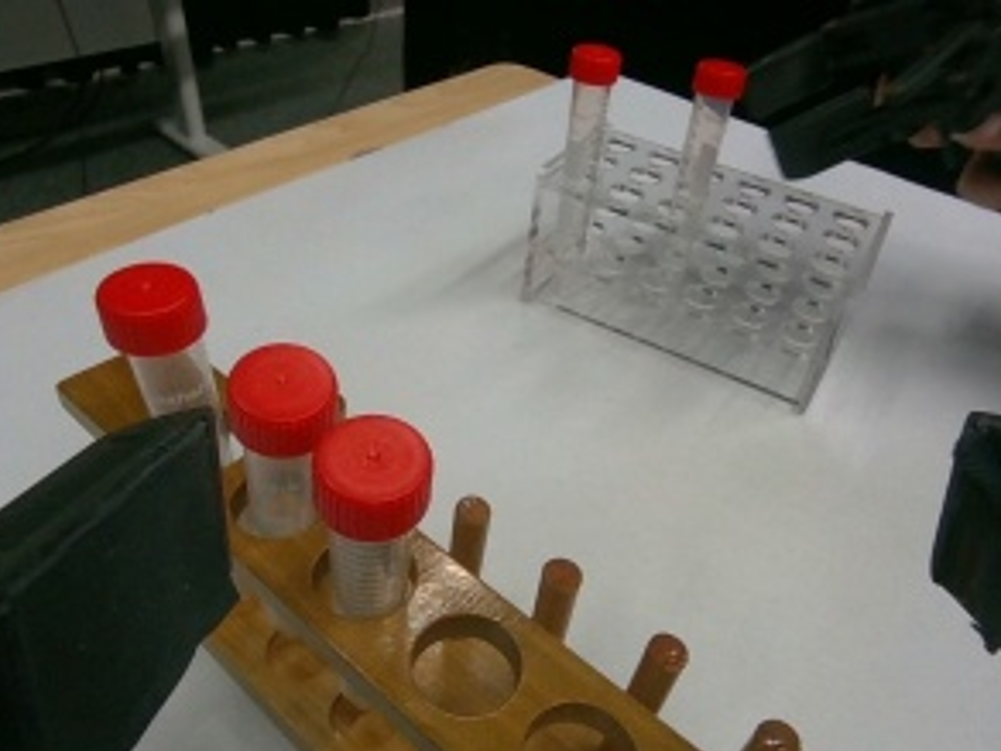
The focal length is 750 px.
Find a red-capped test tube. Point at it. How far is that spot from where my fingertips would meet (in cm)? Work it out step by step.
Where the fingertips would meet: at (574, 462), depth: about 11.4 cm
Red-capped test tube: at (371, 454), depth: about 13.0 cm
Forward = object depth - fingertip depth = 13.0 - 11.4 = 1.6 cm
Right of the fingertips: about -3.4 cm
Down from the fingertips: about 0.0 cm
Total distance = sqrt(forward^2 + right^2 + down^2) = sqrt(1.6^2 + (-3.4)^2 + 0.0^2) = 3.8 cm
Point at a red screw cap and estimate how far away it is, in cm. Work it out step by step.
Location: (282, 378)
Edge pixels: (227, 401), (337, 401)
Apparent size = 337 - 227 = 110 px
Physical size: about 2.0 cm
Distance from the camera = focal length * physical size / apparent size = 750 * 2.0 / 110 = 13.6 cm
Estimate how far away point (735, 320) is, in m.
0.348
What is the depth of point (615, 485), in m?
0.309
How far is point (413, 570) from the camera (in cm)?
17.1
